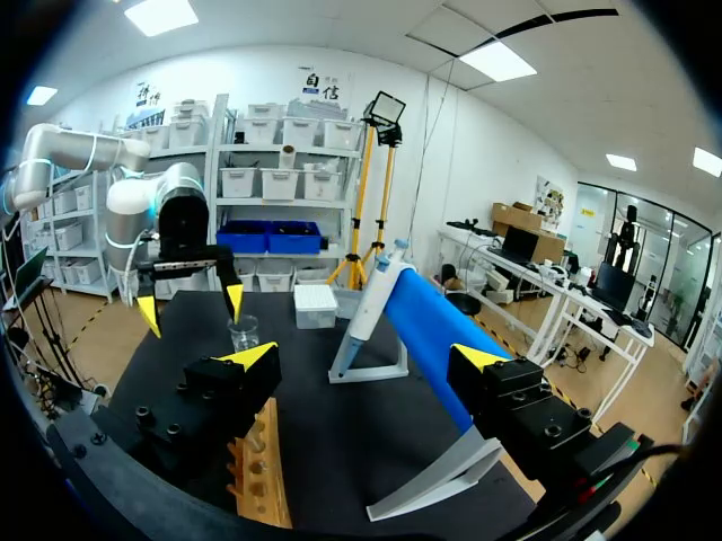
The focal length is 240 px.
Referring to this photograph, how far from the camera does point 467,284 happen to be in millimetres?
2588

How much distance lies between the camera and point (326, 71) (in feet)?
5.927

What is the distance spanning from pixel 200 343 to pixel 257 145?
154.4 centimetres

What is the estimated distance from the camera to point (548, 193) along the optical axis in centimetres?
329.8

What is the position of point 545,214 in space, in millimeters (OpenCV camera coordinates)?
(3326, -918, 3429)

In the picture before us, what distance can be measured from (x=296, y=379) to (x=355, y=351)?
7.13 inches

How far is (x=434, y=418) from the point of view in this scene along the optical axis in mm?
353

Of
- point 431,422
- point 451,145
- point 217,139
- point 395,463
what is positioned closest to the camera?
point 395,463

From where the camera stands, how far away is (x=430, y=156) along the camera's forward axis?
2474mm

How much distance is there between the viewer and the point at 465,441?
127 millimetres

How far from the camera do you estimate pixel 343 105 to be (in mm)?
2001

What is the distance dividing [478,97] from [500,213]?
165.0cm

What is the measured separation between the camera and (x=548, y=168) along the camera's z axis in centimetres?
315.3

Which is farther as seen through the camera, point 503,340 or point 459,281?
point 459,281

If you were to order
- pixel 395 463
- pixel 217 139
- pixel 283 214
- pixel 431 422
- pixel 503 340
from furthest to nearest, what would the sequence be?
pixel 283 214 → pixel 503 340 → pixel 217 139 → pixel 431 422 → pixel 395 463

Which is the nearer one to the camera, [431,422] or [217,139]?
[431,422]

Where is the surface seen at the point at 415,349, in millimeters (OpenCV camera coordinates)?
(51, 87, 228)

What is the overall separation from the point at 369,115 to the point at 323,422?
1.739 meters

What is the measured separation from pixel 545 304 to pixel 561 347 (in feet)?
4.694

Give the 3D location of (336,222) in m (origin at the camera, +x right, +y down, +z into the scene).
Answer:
(-0.301, -0.427, 2.409)

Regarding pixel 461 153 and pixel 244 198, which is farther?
pixel 461 153

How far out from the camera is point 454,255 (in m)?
2.920

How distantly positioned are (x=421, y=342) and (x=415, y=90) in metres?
2.843
